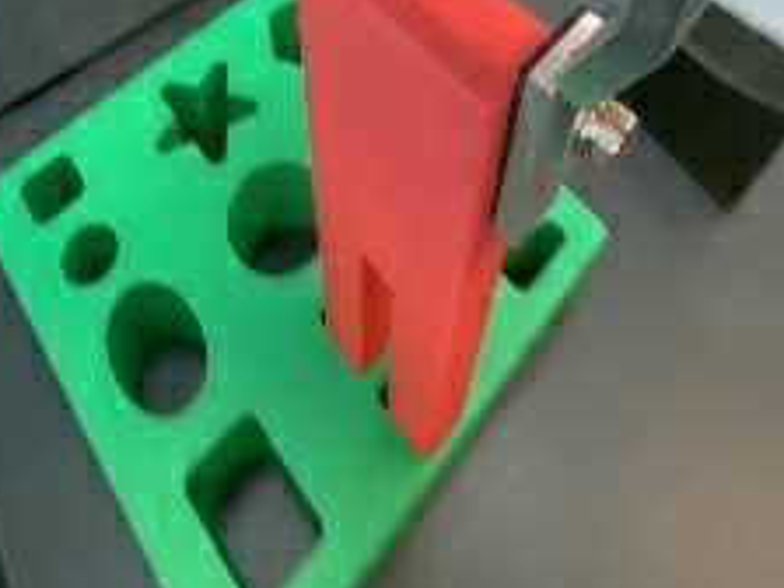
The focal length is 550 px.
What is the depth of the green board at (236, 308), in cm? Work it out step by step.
Real size ~ 23.9 cm
Endpoints: (35, 151), (443, 470)
Size in pixels = sqrt((443 - 35)**2 + (470 - 151)**2) = 518 px
Distance = focal length * real size / size in pixels = 550 * 23.9 / 518 = 25.4 cm
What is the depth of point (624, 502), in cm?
27.2
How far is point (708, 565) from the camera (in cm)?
26.1
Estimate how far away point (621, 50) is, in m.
0.094
